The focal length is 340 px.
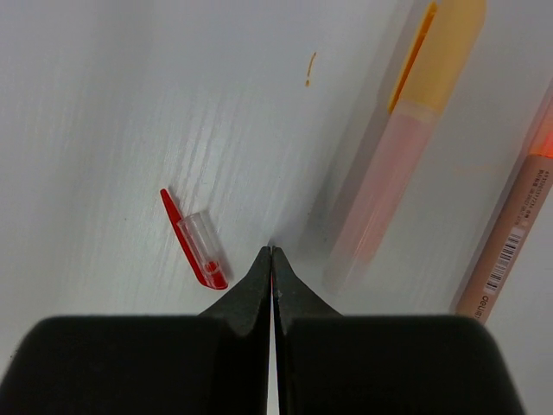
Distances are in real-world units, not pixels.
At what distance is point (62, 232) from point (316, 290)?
12.3cm

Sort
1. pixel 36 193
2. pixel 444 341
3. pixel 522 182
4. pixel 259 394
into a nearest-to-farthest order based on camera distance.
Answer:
pixel 444 341, pixel 259 394, pixel 522 182, pixel 36 193

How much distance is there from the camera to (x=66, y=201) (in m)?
0.157

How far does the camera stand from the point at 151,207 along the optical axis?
0.154 meters

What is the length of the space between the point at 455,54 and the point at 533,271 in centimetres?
10.1

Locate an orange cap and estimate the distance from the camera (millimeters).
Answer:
(439, 62), 119 millimeters

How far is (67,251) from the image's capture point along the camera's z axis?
16.2cm

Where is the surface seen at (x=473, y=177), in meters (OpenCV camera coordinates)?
(0.084, -0.013, 0.141)

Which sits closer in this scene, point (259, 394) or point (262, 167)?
point (259, 394)

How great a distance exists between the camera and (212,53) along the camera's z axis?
5.48 inches

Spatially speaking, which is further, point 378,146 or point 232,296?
point 378,146

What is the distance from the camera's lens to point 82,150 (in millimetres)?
151

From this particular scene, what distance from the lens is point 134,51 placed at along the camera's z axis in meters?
0.141

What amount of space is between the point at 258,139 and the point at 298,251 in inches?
2.07

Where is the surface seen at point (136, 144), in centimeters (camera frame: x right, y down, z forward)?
(-6.1, -2.8, 14.9)

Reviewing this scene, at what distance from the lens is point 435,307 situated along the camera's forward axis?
0.154 m

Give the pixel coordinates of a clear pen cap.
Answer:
(197,242)

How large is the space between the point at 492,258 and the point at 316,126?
0.303 ft

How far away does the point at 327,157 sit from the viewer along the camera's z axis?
0.144 meters
